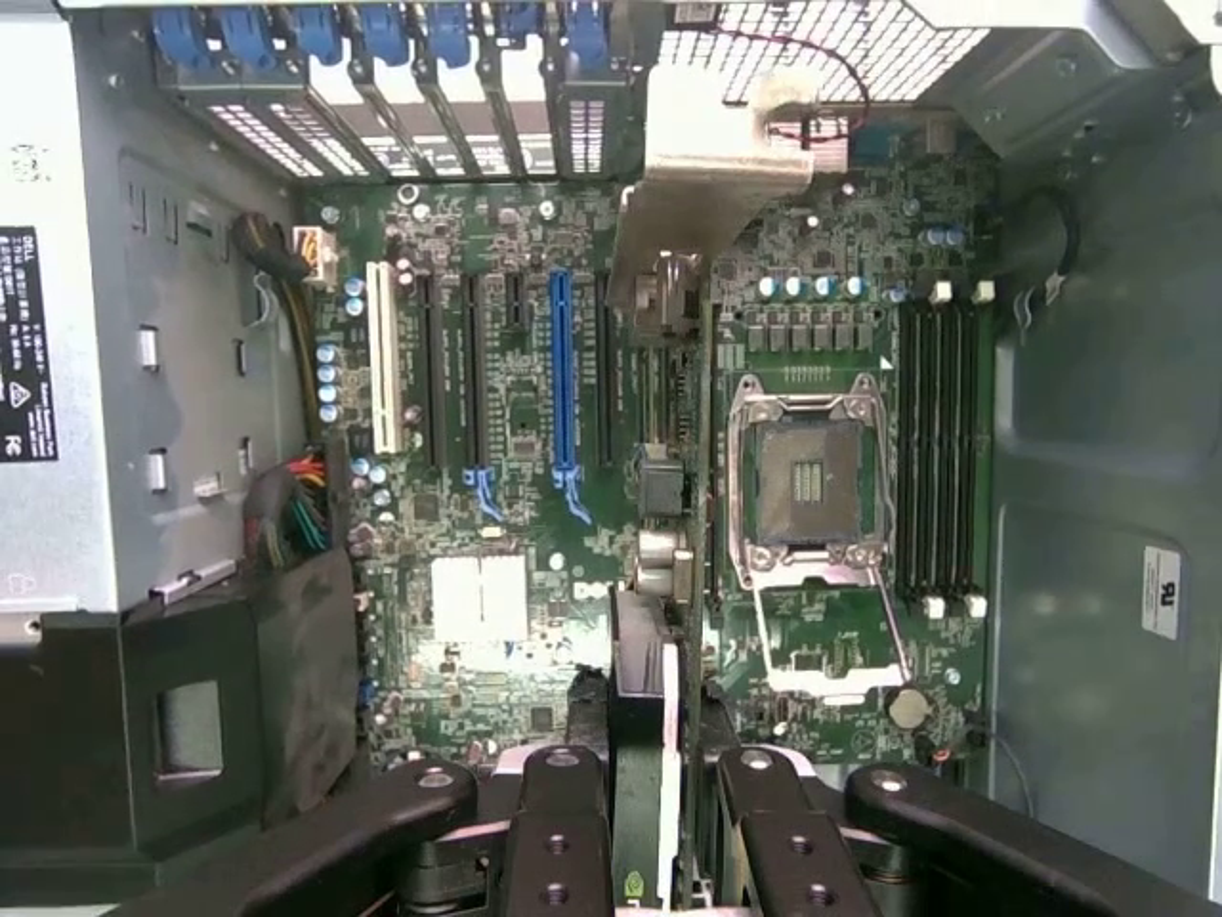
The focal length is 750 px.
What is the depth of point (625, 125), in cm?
28.2
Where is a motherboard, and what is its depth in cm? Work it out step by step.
Pixel: (527, 447)
Edge pixels: (351, 481), (990, 442)
Size in the image = √((990 − 351)² + (481 − 442)²) = 640 px
Real size ≈ 30.4 cm
Depth = focal length × real size ÷ size in the image = 750 × 30.4 ÷ 640 = 35.6 cm
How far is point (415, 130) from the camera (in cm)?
28.2
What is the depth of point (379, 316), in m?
0.34
